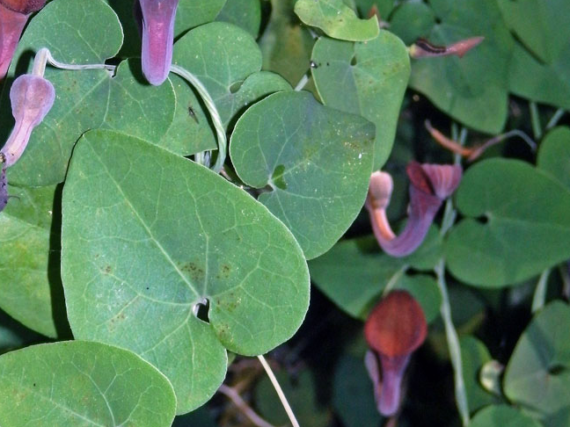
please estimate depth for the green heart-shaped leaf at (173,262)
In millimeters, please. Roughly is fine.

243 mm

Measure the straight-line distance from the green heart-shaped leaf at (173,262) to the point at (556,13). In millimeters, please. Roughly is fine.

165 mm

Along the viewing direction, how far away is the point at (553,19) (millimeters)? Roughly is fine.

347 mm

